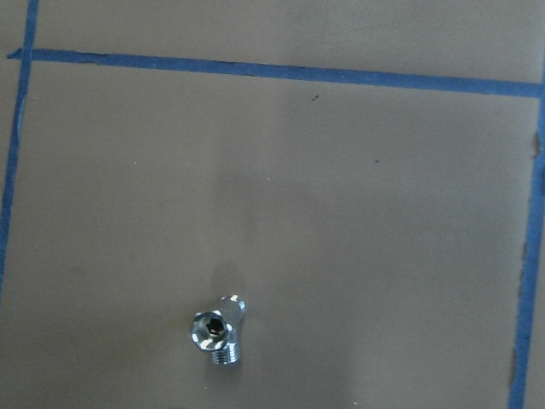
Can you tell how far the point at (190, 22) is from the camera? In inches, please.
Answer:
Around 12.1 in
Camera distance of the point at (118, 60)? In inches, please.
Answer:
Around 12.4 in
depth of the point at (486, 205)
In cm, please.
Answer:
Around 27.6 cm
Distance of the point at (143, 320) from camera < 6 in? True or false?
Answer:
False
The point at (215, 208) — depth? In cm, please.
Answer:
Around 30.1 cm
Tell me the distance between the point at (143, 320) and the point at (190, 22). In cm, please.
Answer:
Around 23.5 cm
